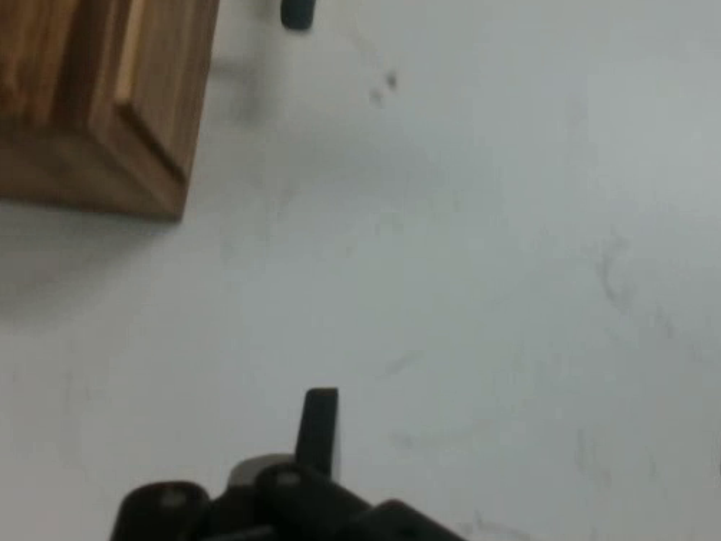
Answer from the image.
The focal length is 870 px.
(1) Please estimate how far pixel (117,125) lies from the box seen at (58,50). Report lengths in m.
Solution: The distance is about 0.035 m.
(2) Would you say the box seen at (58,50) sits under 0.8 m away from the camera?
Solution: yep
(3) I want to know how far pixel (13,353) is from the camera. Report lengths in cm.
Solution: Around 43.9 cm.
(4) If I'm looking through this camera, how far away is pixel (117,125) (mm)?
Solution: Pixel (117,125) sits about 341 mm away.
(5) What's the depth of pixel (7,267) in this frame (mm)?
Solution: 446 mm, roughly.
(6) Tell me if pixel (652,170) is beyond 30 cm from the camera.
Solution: yep
